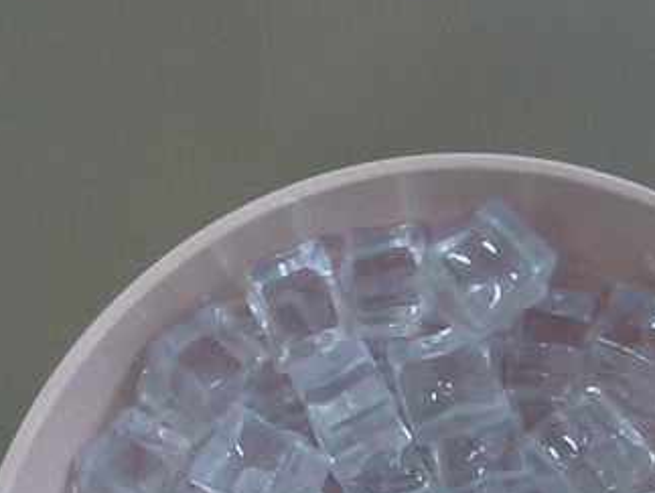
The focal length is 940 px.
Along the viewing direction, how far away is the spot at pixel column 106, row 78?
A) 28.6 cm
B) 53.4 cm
A) 28.6 cm

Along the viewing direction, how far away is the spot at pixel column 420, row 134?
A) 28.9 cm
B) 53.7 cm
A) 28.9 cm

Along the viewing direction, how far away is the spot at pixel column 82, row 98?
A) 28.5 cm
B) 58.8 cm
A) 28.5 cm

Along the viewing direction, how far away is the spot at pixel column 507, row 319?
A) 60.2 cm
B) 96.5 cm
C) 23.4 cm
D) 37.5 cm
C) 23.4 cm

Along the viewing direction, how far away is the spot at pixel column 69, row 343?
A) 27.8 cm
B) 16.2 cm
A) 27.8 cm

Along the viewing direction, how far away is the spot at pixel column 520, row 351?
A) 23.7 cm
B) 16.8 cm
A) 23.7 cm

